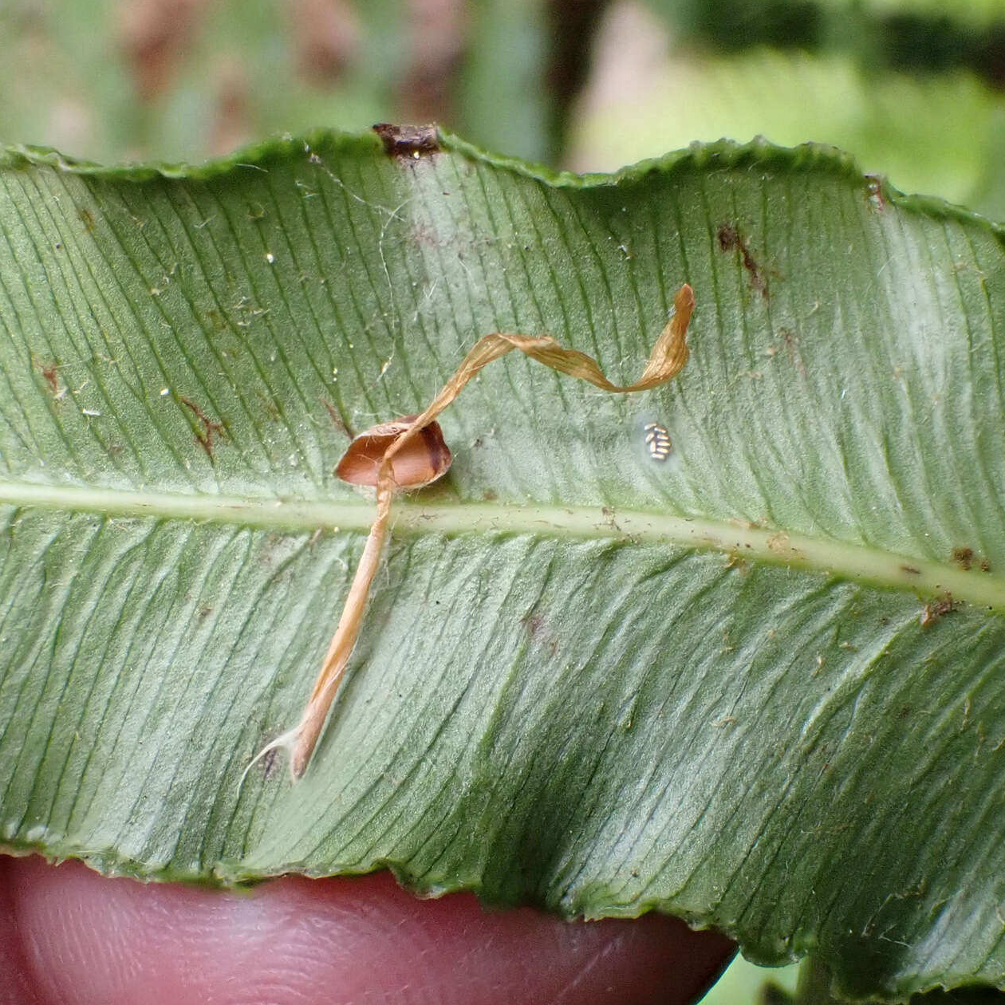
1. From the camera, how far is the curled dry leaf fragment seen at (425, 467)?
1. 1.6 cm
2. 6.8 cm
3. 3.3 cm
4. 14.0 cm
2
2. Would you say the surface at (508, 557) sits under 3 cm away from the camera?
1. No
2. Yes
1
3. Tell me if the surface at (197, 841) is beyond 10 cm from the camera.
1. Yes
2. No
2
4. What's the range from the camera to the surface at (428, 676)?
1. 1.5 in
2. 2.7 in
2
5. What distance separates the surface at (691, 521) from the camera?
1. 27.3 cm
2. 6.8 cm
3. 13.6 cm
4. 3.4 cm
2
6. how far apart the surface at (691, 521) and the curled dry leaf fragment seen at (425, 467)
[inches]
0.4 in
